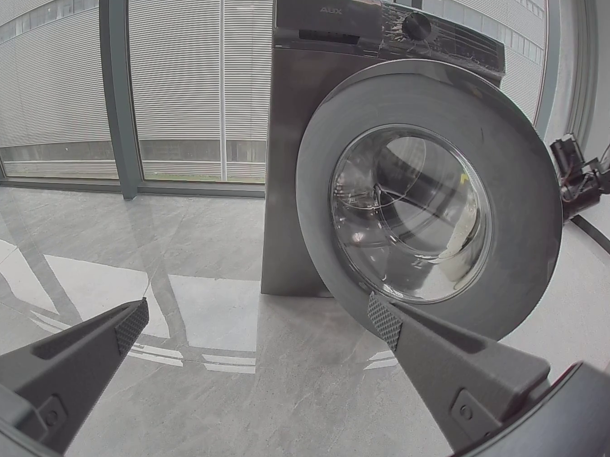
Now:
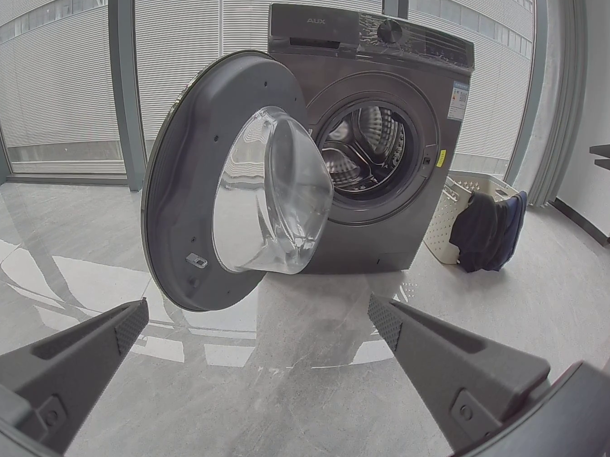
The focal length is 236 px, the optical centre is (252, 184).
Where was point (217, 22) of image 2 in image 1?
[217, 22]
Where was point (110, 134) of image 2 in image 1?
[107, 135]
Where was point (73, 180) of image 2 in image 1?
[66, 185]
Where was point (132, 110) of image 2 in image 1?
[126, 113]
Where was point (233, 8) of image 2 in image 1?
[234, 8]
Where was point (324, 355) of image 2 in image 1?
[331, 392]
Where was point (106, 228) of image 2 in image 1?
[96, 240]
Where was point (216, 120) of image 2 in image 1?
moved
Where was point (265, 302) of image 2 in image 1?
[267, 330]
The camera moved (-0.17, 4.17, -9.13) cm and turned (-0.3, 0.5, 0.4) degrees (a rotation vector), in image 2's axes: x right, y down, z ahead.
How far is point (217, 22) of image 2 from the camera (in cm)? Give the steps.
In image 1: (217, 22)
Lens distortion: too large to triangulate
Depth by eye ≈ 108.5 cm
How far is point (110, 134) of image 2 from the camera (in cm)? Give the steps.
In image 1: (107, 135)
Lens distortion: too large to triangulate
Depth by eye ≈ 135.8 cm
